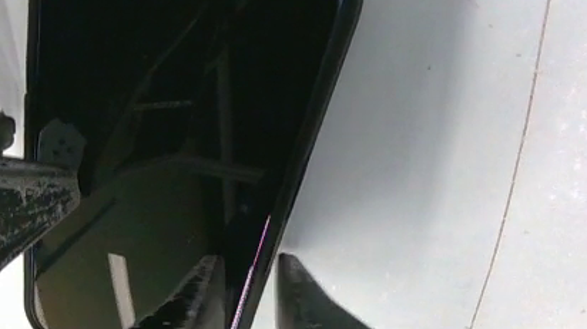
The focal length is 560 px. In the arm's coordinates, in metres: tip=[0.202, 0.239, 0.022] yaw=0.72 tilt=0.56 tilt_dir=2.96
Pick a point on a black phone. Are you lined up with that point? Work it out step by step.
Black phone: pixel (195, 9)
Where the gripper would land: (246, 258)
Gap right in the image ~ -0.011 m
Gap up in the image ~ 0.064 m
Image right, in the arm's axes = (cos(yaw), sin(yaw)) = (cos(0.72), sin(0.72)) = (0.752, 0.659)
Image up, in the arm's axes = (-sin(yaw), cos(yaw)) = (-0.659, 0.752)
Move = gap right * image right + gap up * image up = -0.011 * (0.752, 0.659) + 0.064 * (-0.659, 0.752) = (-0.050, 0.041) m
New position = tip + move = (0.202, 0.239) + (-0.050, 0.041) = (0.152, 0.280) m
Distance to move = sqrt((-0.050)**2 + 0.041**2) = 0.065 m
Lined up (within 0.02 m)? 0.065 >= 0.02, so no
